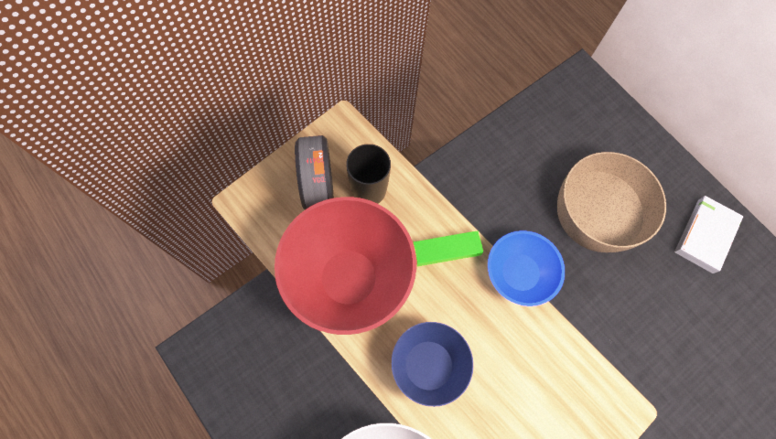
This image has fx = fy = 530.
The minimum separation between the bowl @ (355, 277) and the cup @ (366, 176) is 14 millimeters.
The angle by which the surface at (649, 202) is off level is 80 deg.
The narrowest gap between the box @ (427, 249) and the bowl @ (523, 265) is 12 millimeters.
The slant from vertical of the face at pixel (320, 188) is 42 deg.
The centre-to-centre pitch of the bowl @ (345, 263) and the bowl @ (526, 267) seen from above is 200 millimeters.
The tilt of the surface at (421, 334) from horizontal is 65 deg.
